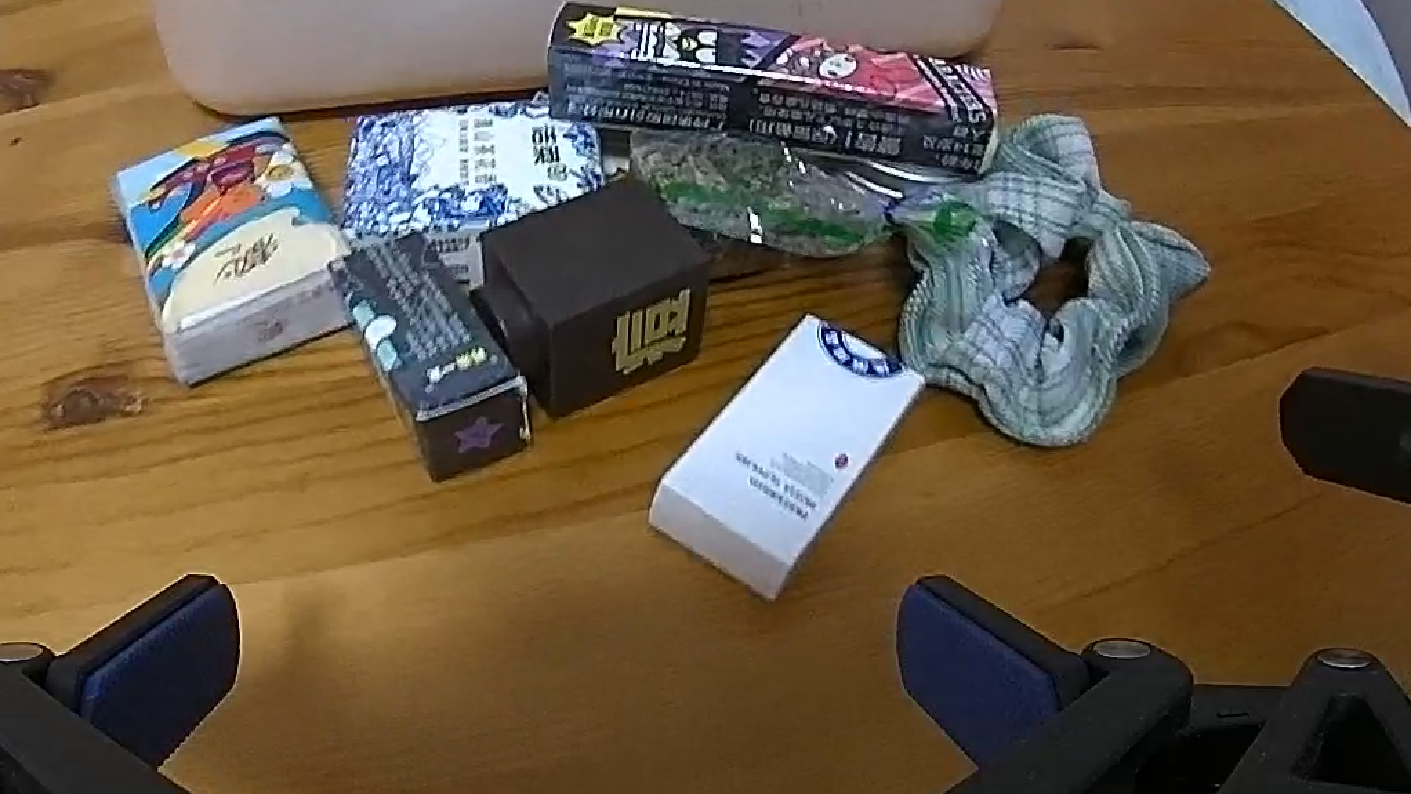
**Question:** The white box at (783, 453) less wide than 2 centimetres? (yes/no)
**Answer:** no

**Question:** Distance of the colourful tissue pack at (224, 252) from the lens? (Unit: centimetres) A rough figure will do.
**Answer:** 23 centimetres

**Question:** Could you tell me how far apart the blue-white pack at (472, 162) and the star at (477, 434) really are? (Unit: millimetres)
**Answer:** 76 millimetres

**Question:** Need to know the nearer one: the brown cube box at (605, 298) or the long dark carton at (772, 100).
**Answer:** the brown cube box

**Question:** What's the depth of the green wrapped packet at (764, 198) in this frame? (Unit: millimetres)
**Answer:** 225 millimetres

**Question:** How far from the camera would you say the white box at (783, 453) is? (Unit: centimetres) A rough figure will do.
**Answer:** 20 centimetres

